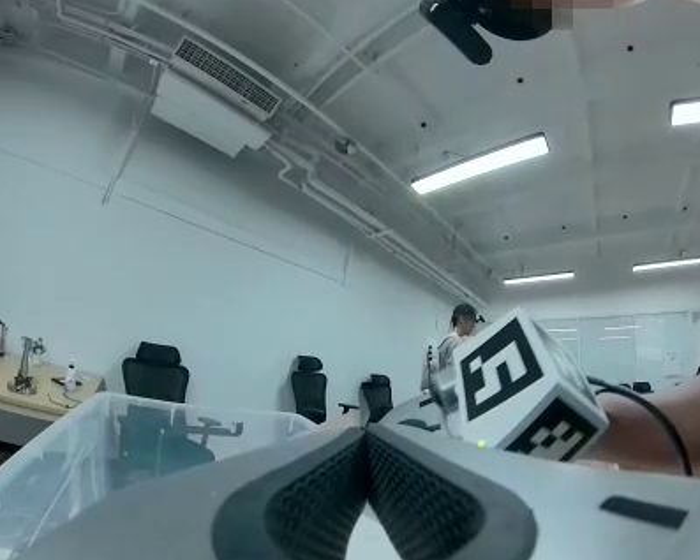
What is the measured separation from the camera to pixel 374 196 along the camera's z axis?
367.1 cm

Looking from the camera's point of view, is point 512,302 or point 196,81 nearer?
point 196,81

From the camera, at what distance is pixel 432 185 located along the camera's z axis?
235.4 cm

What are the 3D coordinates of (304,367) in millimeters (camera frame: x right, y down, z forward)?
(-490, 920, 2705)

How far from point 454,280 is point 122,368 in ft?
14.875

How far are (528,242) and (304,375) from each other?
4.583 m

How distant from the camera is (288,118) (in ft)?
7.830

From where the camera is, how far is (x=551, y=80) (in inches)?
69.34

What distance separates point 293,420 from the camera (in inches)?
23.31

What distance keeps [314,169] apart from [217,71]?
122.8 cm

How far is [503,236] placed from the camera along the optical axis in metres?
4.680

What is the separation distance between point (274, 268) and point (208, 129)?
1495mm

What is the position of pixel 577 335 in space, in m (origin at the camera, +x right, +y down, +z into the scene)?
(4.386, 1.036, 4.071)

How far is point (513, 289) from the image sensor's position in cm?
533.8

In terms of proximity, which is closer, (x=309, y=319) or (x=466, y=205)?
(x=309, y=319)

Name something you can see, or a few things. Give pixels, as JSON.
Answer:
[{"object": "basket", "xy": [101, 441]}]

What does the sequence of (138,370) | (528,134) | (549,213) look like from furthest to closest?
(549,213), (528,134), (138,370)

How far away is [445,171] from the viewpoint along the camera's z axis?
216.3cm
